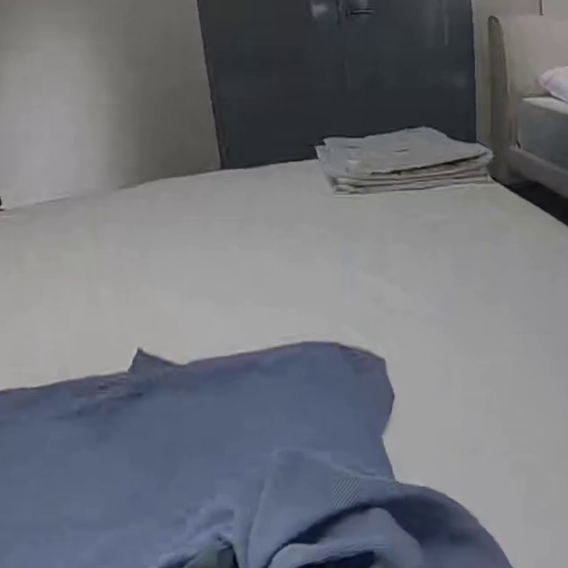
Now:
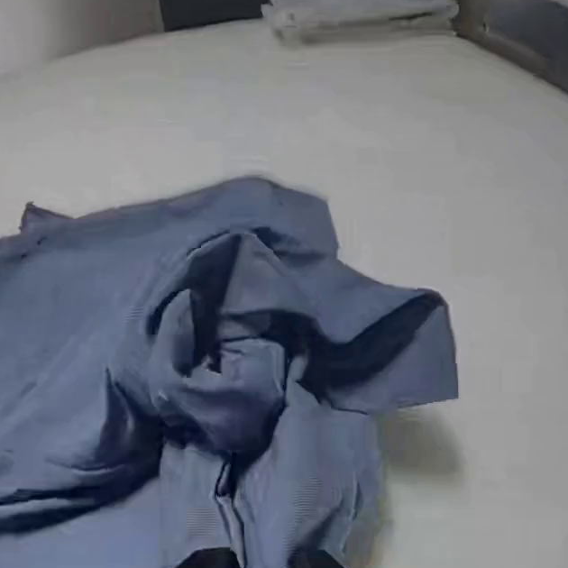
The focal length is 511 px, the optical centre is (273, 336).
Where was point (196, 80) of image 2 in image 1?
[262, 226]
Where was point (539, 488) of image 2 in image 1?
out of view
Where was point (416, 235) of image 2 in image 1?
[455, 388]
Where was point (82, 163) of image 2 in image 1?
[169, 305]
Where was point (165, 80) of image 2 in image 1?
[234, 223]
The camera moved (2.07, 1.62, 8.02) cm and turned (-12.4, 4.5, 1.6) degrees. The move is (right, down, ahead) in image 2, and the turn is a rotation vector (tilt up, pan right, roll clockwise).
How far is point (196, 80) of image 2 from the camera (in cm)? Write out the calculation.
Same point in image 1: (262, 226)
Lens distortion: too large to triangulate
Estimated depth ≈ 61.5 cm
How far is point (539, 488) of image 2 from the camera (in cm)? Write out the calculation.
Same point in image 1: out of view, so can't triangulate
Estimated depth ≈ 18.3 cm
